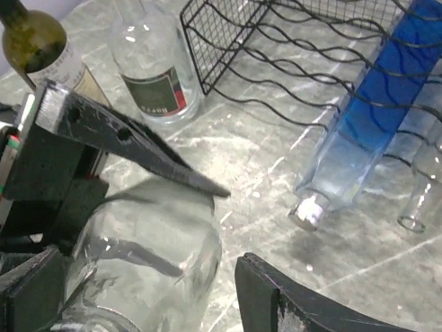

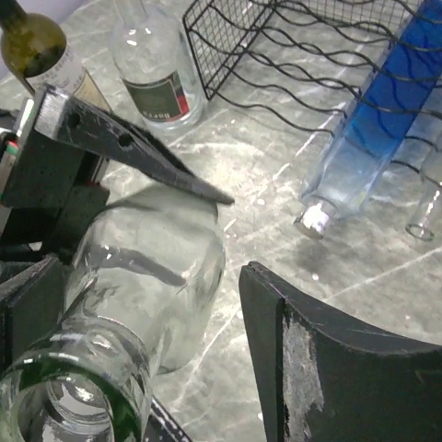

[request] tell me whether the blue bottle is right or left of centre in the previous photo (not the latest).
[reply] right
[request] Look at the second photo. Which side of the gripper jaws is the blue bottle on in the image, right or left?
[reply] right
